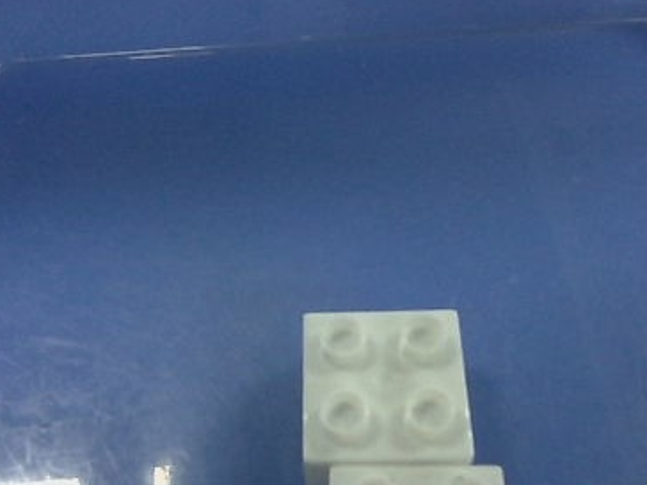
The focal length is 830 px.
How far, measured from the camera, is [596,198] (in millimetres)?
213

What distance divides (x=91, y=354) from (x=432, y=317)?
0.255ft

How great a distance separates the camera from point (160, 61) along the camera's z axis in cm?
24.4

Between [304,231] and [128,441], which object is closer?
[128,441]

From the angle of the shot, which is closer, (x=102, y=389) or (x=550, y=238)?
(x=102, y=389)

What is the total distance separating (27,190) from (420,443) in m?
0.12

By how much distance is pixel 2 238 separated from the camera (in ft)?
0.68

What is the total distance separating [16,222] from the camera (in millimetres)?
210

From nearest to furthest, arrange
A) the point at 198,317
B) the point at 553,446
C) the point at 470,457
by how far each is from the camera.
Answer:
the point at 470,457 → the point at 553,446 → the point at 198,317

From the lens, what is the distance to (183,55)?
245 millimetres

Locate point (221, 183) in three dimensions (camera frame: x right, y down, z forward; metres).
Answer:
(-0.027, -0.015, 0.217)

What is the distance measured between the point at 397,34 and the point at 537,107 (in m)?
0.05

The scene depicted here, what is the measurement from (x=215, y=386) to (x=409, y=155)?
8.2 cm

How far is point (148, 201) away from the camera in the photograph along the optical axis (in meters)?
0.21

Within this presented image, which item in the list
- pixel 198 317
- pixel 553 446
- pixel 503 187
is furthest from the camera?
pixel 503 187

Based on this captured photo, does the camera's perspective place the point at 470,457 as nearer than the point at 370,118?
Yes

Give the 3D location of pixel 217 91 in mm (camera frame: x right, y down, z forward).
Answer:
(-30, -43, 237)

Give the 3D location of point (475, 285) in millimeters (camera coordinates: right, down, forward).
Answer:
(37, 10, 198)

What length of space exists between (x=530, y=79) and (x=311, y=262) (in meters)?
0.09

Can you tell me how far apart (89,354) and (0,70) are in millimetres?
99

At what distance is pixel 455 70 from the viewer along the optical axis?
0.792ft

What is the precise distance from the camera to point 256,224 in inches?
8.23

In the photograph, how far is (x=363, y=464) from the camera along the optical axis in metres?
0.15
